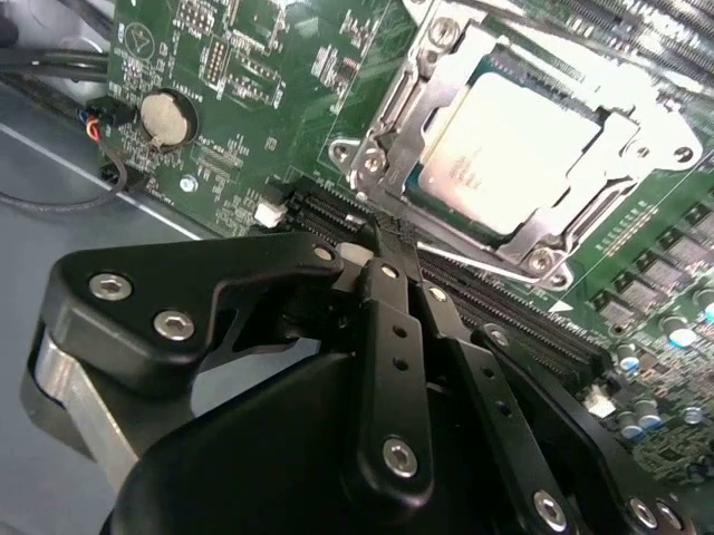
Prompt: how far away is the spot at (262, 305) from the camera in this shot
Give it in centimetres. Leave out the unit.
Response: 10.4

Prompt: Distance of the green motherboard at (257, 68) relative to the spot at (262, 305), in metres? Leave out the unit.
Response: 0.094

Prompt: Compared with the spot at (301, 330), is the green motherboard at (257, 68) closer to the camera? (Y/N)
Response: N

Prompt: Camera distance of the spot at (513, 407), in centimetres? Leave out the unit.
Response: 8.6

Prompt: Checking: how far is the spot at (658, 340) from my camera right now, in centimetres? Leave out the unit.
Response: 16.6

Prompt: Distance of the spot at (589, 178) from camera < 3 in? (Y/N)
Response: N

